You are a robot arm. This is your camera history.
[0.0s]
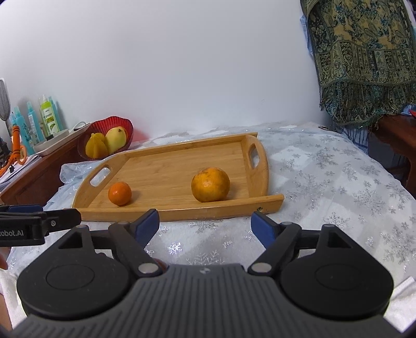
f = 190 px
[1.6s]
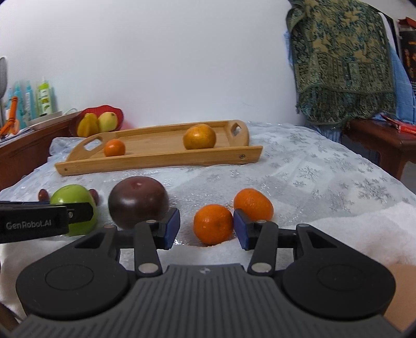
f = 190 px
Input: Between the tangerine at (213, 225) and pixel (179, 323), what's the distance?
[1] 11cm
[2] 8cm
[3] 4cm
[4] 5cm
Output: 1
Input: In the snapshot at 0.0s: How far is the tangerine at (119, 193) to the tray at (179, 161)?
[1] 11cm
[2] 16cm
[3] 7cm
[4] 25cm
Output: 2
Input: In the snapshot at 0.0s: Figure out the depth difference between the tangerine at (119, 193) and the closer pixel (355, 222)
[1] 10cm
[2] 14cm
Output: 1
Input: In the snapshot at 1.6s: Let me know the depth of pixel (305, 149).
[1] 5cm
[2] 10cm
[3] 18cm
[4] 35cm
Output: 4
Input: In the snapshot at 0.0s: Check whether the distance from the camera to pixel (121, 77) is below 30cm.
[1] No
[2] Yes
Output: 1
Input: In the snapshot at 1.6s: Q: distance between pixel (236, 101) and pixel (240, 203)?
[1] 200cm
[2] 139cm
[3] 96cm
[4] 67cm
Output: 4
